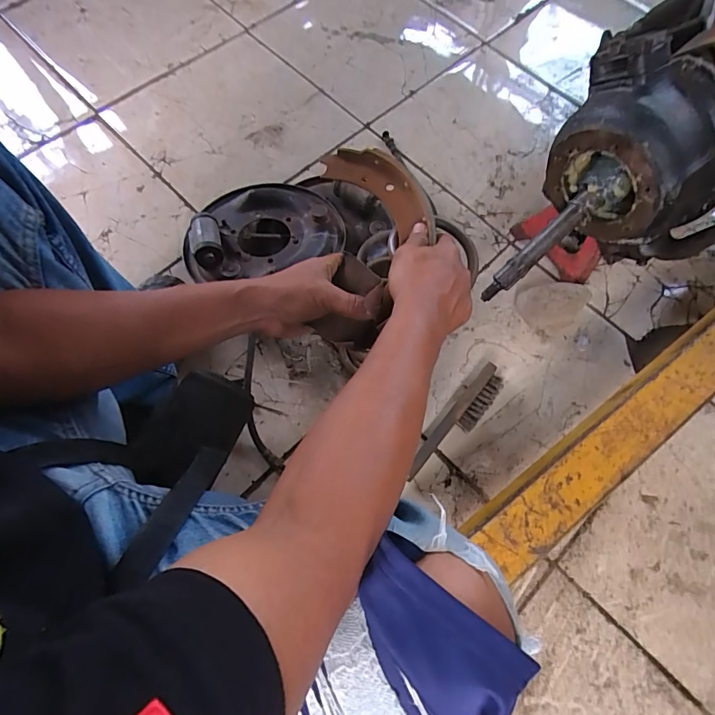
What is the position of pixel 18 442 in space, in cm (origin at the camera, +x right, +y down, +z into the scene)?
(-27.5, 6.9, 34.8)

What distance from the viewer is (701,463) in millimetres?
714

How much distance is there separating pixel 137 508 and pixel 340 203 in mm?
624

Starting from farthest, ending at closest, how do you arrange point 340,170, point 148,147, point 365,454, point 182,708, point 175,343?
point 148,147 > point 340,170 > point 175,343 > point 365,454 > point 182,708

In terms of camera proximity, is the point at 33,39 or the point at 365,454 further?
the point at 33,39

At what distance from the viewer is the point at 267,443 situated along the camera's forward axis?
69.2cm

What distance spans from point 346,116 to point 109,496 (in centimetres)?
87.0

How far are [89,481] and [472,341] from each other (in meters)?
0.615

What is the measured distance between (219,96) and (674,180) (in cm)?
83.6

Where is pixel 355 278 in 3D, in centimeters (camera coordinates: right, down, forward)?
(-0.3, -8.4, 45.4)

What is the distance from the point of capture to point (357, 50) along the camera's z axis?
0.941 m

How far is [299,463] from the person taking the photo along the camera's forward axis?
27.0cm

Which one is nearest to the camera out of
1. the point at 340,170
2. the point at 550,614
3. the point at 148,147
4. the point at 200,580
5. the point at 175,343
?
the point at 200,580

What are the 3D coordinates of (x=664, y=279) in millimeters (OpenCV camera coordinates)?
(602, -153, 841)

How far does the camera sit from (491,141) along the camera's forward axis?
91.3 centimetres

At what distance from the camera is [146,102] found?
0.880 metres

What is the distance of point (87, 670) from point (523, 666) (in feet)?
0.673

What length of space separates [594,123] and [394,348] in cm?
37.1

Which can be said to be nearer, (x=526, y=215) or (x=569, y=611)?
(x=569, y=611)

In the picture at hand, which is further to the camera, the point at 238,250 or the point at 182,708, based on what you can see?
the point at 238,250

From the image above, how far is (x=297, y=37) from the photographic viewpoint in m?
0.977

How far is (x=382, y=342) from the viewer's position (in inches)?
13.21

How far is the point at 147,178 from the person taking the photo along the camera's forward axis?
2.722ft
